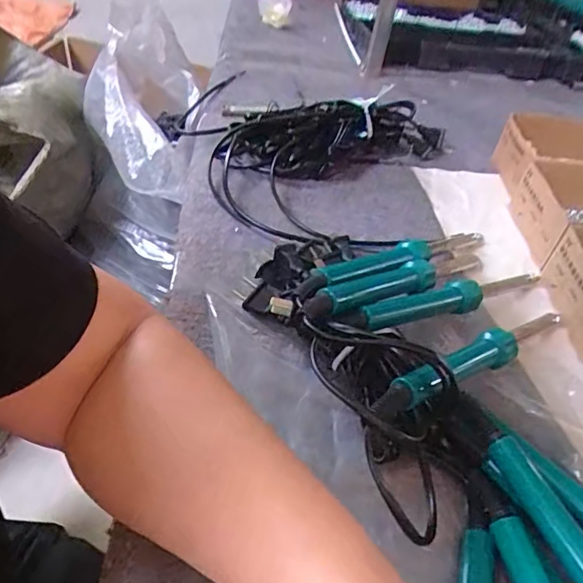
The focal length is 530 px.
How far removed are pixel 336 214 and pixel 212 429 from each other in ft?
0.978

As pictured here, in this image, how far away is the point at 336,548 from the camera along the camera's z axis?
20.6 centimetres

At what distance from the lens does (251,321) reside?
37.4 cm

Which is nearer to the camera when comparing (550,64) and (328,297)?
(328,297)

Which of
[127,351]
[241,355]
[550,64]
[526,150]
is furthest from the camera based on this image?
[550,64]

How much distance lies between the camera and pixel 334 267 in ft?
1.145

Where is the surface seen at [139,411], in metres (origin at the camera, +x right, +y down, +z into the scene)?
(-0.070, 0.056, 0.244)

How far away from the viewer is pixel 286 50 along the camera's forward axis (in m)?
0.786

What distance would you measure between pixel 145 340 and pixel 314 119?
0.351m

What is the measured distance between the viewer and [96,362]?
25.8cm

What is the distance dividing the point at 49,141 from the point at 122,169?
91 mm

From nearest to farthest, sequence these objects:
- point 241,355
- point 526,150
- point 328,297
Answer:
point 328,297 < point 241,355 < point 526,150

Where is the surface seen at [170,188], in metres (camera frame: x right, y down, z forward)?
(-0.127, -0.108, 0.550)

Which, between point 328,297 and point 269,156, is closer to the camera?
point 328,297

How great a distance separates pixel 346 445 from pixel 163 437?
4.97 inches

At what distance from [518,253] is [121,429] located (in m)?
0.397

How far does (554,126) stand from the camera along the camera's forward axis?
1.844 ft

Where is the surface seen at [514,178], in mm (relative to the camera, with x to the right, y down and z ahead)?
(232, -117, 547)

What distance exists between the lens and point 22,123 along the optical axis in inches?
22.03

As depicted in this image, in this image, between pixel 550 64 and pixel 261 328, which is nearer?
pixel 261 328

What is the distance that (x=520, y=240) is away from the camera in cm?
50.6

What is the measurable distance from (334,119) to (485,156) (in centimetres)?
18.8

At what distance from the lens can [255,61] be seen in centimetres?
77.4
